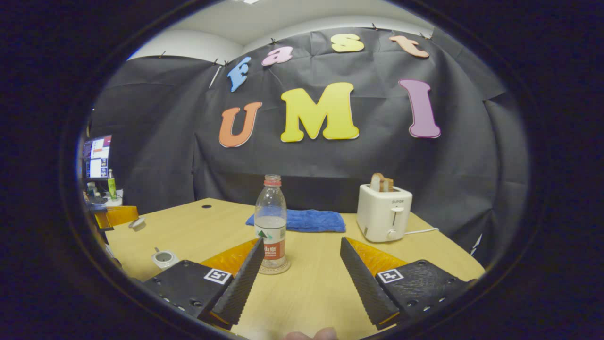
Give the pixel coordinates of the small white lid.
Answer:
(138, 223)

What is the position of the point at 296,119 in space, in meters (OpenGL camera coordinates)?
(-0.031, 0.290, -0.673)

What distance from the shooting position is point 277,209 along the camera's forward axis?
0.866 ft

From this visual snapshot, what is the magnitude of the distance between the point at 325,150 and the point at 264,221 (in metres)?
0.456

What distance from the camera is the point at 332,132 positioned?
2.002 ft

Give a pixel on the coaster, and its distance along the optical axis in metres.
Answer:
(273, 270), 0.262 metres

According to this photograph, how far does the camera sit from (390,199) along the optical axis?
1.151 feet

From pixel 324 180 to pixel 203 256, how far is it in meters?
0.546

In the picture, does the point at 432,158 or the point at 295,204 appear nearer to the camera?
the point at 432,158

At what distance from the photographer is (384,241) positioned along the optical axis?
36.0 cm

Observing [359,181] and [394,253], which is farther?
[359,181]

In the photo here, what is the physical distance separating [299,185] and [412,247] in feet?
1.737

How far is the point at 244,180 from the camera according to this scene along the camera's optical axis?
2.538ft

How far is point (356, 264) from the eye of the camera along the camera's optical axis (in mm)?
90

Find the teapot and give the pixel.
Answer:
(164, 259)

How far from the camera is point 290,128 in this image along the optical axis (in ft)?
2.239

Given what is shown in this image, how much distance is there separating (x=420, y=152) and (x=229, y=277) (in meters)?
0.682

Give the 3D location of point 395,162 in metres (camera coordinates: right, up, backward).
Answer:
(0.368, 0.052, -0.522)

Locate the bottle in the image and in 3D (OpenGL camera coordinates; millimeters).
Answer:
(270, 231), at (-60, -121, -256)

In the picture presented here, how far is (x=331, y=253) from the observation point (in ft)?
1.139
